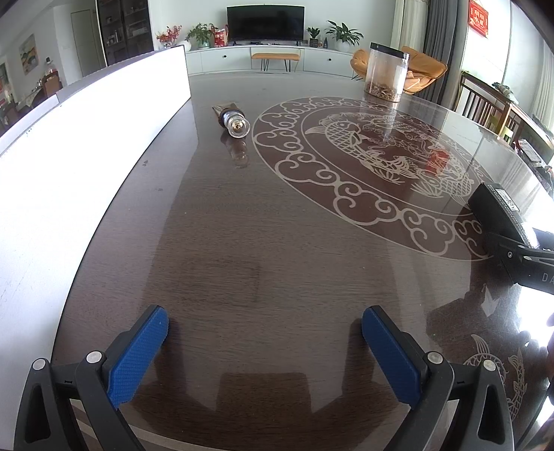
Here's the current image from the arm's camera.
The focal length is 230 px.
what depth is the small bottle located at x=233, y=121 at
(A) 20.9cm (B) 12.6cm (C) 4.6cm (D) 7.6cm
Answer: A
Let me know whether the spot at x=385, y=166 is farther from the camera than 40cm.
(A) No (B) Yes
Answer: A
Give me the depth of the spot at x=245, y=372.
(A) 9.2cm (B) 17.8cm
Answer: A
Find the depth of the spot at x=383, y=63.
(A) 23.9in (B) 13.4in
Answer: B
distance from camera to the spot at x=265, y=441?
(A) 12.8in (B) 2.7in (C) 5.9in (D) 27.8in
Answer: B
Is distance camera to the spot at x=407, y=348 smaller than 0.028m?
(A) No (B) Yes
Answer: A
